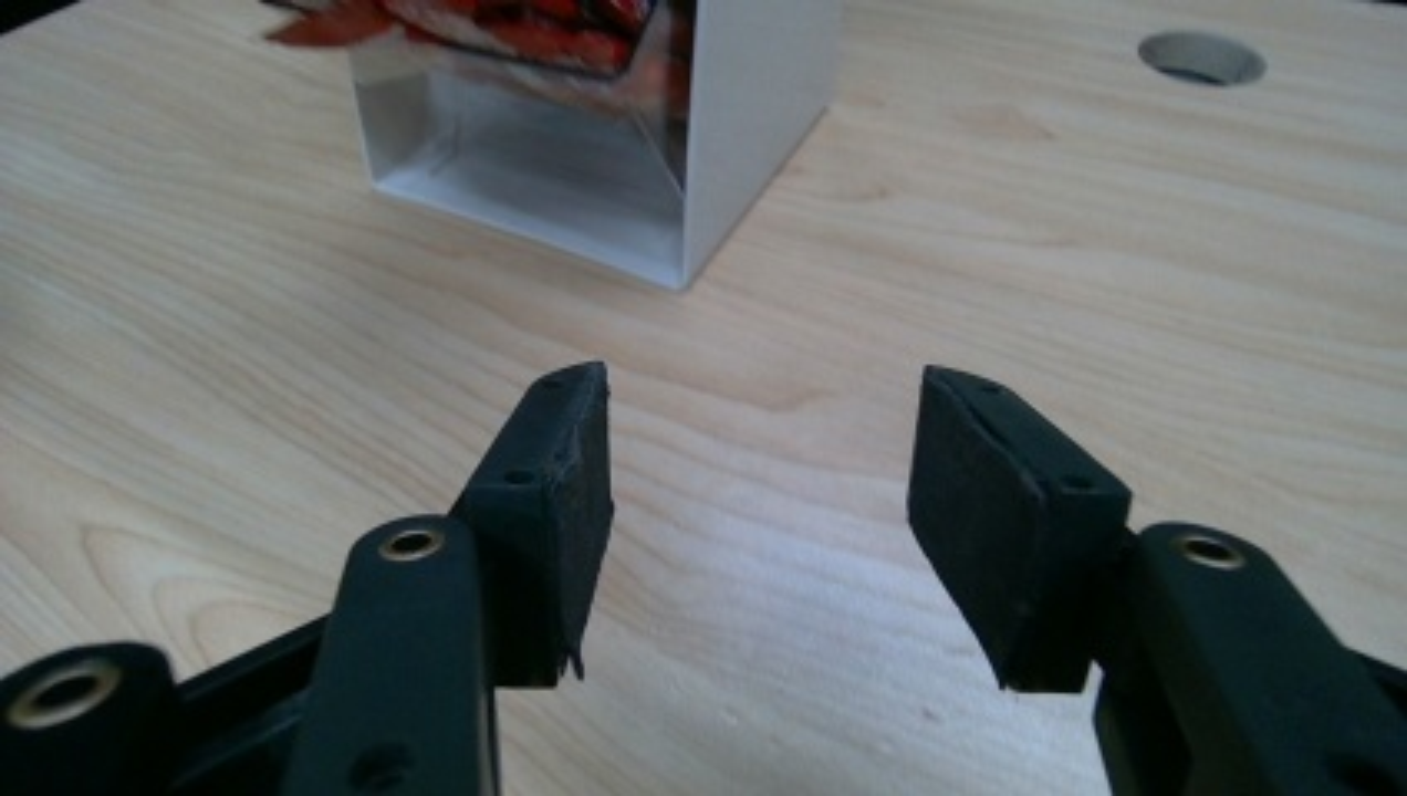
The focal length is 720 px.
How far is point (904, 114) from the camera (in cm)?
29.2
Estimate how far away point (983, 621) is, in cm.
8.3
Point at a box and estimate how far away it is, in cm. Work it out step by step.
Location: (628, 184)
Opposite edges: (377, 183), (805, 130)
Apparent size = sqrt((805 - 377)^2 + (183 - 130)^2) = 431 px
Actual size ≈ 16.5 cm
Depth = focal length * actual size / apparent size = 720 * 16.5 / 431 = 27.6 cm
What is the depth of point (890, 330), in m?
0.218
